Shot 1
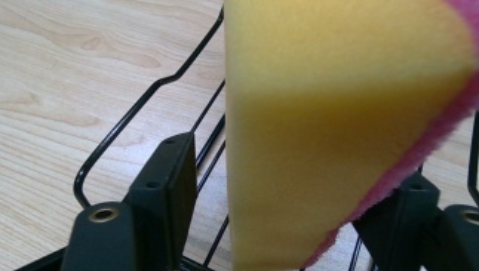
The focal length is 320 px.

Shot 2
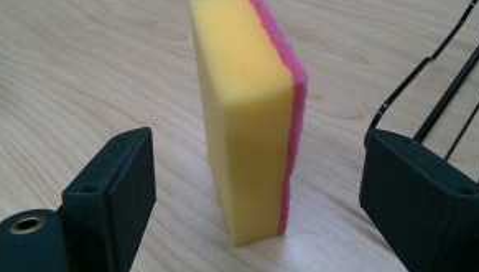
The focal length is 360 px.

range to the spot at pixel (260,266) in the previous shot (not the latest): 0.117 metres
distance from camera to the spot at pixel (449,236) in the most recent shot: 0.071 metres
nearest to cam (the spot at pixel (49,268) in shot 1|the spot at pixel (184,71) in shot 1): The spot at pixel (49,268) in shot 1
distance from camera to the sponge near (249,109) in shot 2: 0.117 metres
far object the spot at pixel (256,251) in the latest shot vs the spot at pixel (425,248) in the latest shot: The spot at pixel (256,251) in the latest shot
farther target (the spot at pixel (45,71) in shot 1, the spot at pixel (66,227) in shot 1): The spot at pixel (45,71) in shot 1
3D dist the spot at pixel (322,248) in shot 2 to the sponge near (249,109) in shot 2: 0.108 metres
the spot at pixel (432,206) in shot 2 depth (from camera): 0.074 metres
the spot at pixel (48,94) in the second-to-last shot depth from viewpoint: 0.217 metres
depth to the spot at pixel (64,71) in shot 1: 0.227 metres
